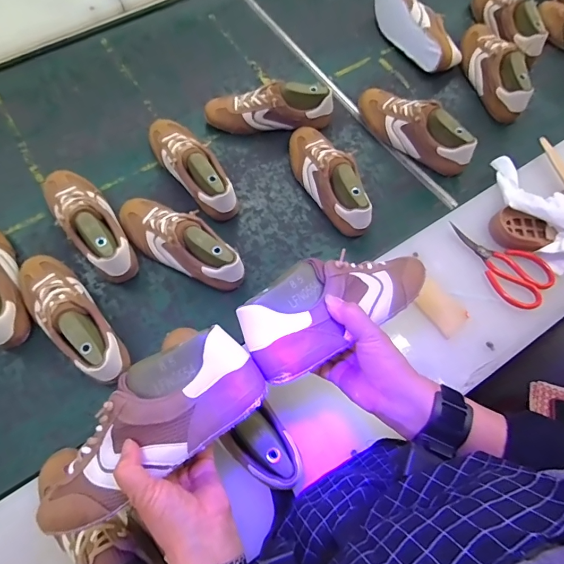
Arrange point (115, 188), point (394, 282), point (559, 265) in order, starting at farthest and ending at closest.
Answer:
point (115, 188) > point (559, 265) > point (394, 282)

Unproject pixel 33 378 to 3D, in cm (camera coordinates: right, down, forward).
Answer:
(-40.1, 15.5, 64.0)

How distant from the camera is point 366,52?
959 millimetres

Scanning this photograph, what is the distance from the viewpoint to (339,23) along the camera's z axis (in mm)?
1012

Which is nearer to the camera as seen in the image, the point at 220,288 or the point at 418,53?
the point at 220,288

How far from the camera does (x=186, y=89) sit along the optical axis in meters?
0.870

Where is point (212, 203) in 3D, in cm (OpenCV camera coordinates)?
(-12.6, -14.2, 71.7)

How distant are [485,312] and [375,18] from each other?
800 mm

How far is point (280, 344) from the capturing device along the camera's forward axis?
0.366 m

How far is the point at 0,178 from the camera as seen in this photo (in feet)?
2.609

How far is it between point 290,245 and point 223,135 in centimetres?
30.7

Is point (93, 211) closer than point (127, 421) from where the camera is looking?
No

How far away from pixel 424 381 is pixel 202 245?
408mm

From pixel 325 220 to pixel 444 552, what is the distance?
0.610 meters

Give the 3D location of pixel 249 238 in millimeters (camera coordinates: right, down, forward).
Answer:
(-62, -82, 751)

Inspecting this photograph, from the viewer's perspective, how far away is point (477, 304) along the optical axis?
64.0 centimetres

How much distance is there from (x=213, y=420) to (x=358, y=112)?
0.771 metres

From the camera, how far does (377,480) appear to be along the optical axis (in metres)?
0.390

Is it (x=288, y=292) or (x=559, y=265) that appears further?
(x=559, y=265)

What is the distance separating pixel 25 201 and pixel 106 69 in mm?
366

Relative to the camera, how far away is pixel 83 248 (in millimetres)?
679

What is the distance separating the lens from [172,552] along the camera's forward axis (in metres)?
0.319

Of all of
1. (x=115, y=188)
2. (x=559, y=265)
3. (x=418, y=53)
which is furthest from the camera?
(x=418, y=53)
